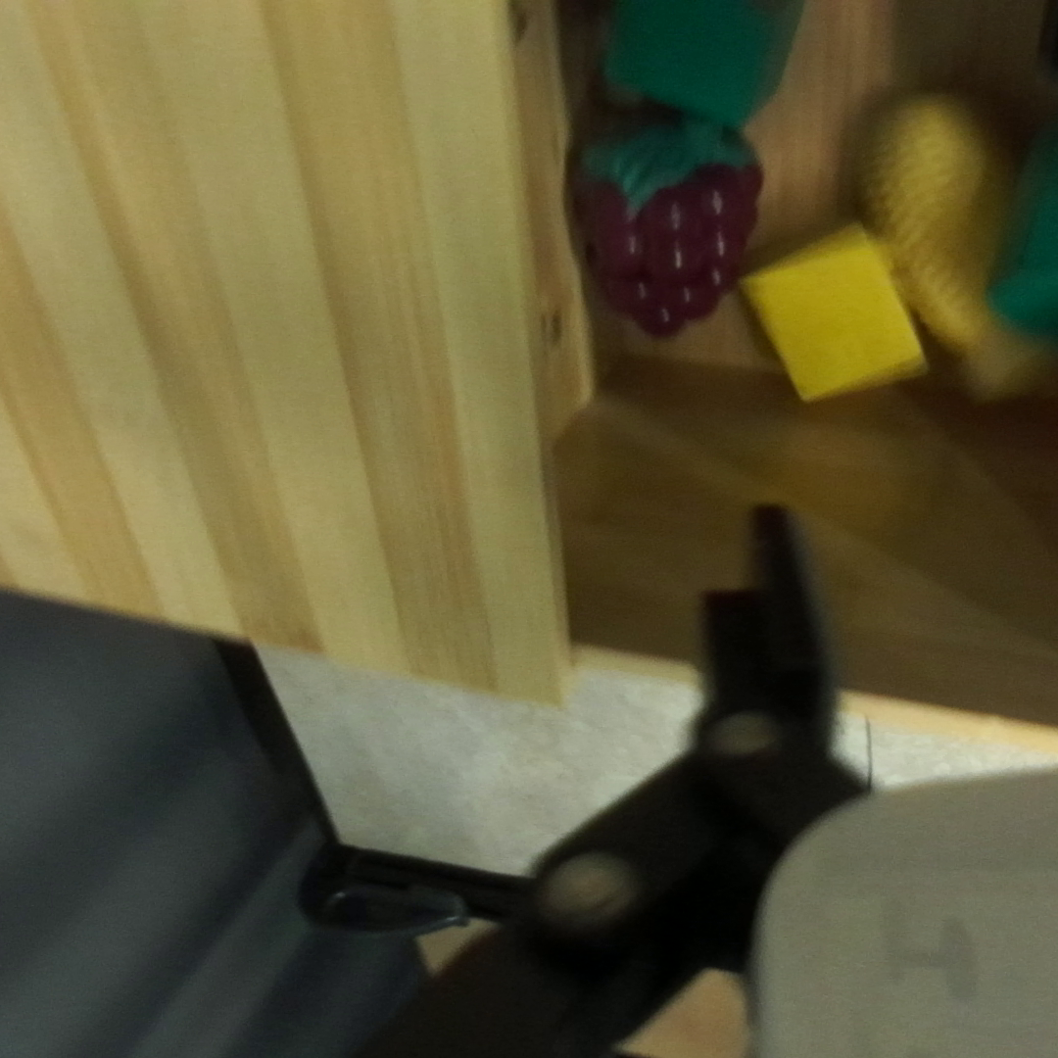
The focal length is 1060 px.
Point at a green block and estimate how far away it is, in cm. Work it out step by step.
Pixel: (699, 49)
Endpoints: (605, 64), (785, 64)
Size in pixels = 785 − 605 = 180 px
Actual size ≈ 4.2 cm
Distance = focal length × actual size / size in pixels = 1060 × 4.2 / 180 = 24.7 cm
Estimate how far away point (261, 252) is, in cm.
17.9
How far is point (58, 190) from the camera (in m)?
0.18
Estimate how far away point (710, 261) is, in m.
0.28
